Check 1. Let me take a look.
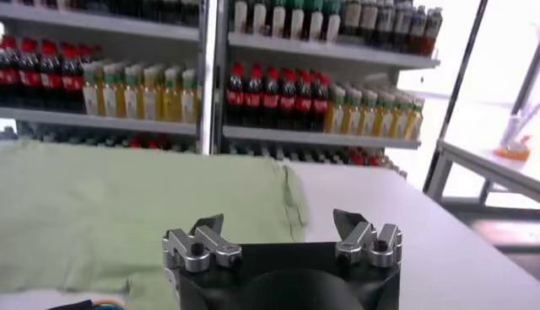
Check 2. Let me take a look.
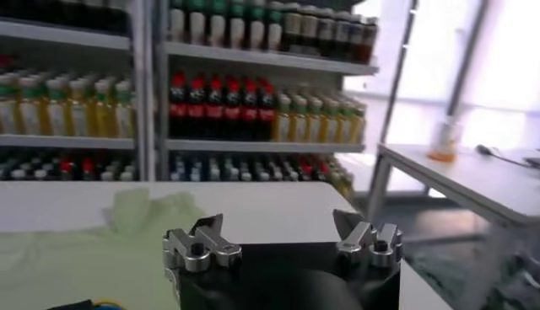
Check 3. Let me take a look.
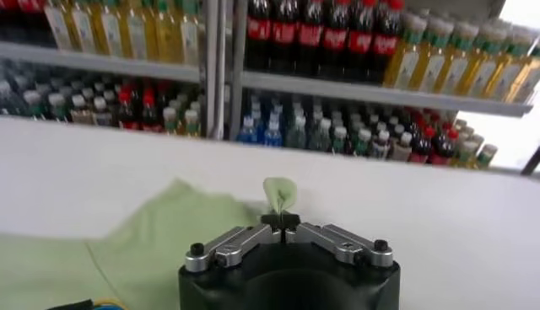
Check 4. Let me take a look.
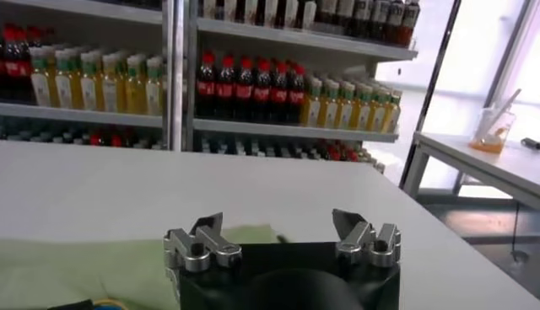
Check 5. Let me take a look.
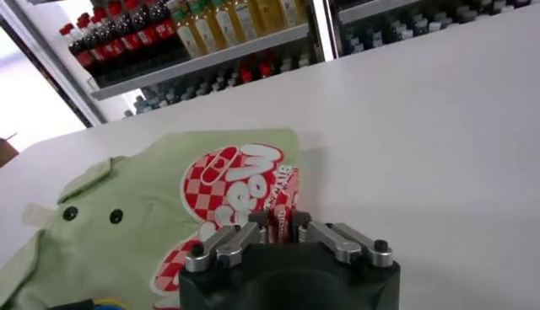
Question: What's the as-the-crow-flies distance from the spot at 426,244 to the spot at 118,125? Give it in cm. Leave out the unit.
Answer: 51

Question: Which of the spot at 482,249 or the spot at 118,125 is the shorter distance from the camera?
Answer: spot at 482,249

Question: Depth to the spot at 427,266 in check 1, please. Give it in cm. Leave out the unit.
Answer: 44

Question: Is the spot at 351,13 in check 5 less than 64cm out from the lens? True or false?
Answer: false

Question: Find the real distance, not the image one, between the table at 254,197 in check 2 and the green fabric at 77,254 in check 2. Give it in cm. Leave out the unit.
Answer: 31

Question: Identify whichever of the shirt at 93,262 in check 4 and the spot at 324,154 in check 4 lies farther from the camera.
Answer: spot at 324,154 in check 4

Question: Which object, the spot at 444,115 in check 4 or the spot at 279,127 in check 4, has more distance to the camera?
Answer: spot at 444,115 in check 4

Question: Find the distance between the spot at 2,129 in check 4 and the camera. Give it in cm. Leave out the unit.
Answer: 108

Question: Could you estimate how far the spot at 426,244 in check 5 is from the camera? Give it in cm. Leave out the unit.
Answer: 17

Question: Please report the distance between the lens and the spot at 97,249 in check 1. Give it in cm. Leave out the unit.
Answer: 37

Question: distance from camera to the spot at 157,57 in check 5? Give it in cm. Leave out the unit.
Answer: 102

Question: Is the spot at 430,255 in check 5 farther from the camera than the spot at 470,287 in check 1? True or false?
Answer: false

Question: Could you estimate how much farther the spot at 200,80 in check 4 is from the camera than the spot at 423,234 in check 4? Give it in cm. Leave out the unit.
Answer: 63

